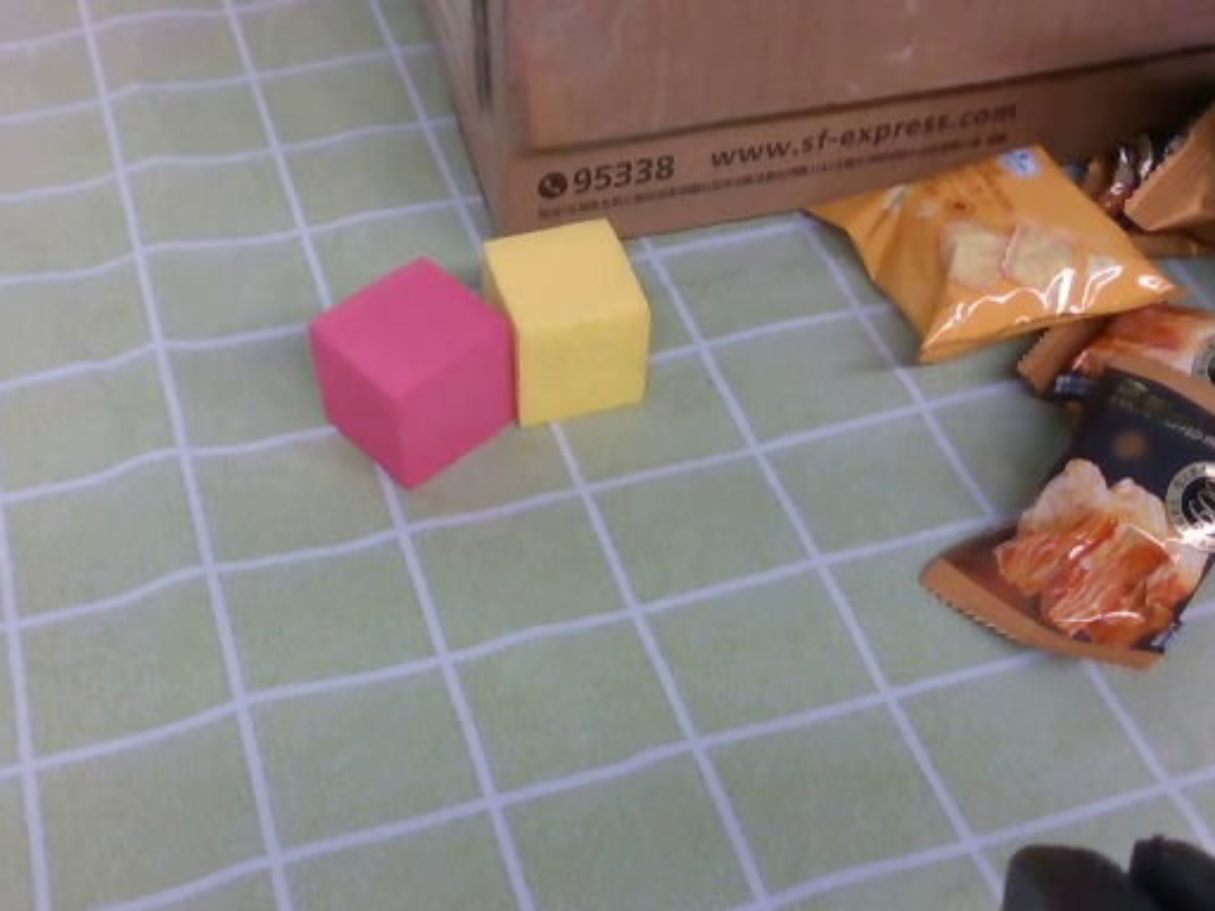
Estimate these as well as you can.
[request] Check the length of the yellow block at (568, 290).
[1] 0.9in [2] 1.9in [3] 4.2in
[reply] [2]
